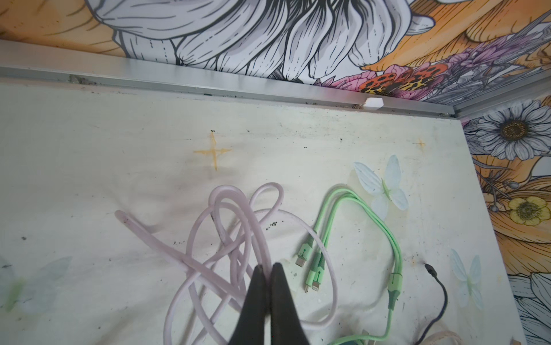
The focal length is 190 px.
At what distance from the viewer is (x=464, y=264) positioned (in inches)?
13.42

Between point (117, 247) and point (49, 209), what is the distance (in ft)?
0.158

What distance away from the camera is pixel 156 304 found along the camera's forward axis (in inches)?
5.72

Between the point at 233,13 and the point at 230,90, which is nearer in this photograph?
the point at 233,13

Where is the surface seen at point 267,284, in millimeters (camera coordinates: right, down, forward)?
(0, 47, 82)

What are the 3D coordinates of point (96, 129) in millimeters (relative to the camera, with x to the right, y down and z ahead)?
(-134, -27, 151)

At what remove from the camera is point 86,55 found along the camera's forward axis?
0.558 ft

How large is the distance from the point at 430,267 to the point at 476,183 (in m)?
0.289

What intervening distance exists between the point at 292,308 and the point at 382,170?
0.281 meters

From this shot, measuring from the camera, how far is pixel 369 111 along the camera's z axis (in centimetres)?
31.8

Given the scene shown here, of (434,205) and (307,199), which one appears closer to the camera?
(307,199)

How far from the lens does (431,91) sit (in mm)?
398

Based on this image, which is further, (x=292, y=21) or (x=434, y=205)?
(x=434, y=205)

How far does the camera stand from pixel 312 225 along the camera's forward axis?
0.219 m

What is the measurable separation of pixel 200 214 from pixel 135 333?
0.282ft

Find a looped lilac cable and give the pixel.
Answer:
(232,239)

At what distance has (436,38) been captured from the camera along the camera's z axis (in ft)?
0.770

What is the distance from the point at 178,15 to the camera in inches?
6.19
